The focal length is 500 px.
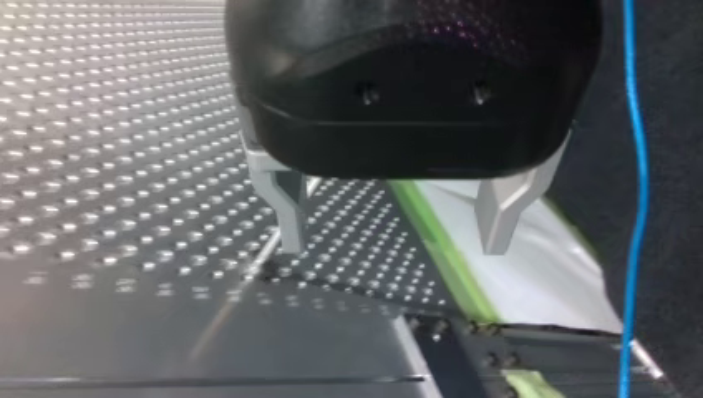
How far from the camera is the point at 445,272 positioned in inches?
18.25

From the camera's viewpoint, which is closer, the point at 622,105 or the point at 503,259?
the point at 503,259

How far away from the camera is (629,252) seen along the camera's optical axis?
718mm

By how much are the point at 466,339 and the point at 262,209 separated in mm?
190

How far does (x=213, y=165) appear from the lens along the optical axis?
1.252 ft

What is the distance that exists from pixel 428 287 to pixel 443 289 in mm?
19

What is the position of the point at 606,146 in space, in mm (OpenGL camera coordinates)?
(406, 111, -826)

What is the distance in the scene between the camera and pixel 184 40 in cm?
51.7

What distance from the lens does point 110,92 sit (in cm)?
37.7

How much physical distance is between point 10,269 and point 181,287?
7.9cm

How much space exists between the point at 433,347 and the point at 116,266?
0.21 metres

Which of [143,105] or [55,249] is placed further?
[143,105]

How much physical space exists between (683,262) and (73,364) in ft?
2.19

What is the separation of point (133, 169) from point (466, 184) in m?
0.47

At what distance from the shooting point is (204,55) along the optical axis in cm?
51.7

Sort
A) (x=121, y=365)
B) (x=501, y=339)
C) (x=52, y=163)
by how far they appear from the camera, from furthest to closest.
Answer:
(x=501, y=339)
(x=52, y=163)
(x=121, y=365)

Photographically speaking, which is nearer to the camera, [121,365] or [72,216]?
[121,365]

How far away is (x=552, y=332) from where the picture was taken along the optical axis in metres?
0.52

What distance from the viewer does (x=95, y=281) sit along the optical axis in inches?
9.86

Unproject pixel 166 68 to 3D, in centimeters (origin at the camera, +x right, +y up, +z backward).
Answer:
(-17.0, 13.0, -45.2)

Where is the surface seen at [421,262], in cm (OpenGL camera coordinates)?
(5.8, -4.3, -45.2)

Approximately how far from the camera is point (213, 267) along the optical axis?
302 mm

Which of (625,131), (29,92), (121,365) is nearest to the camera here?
(121,365)
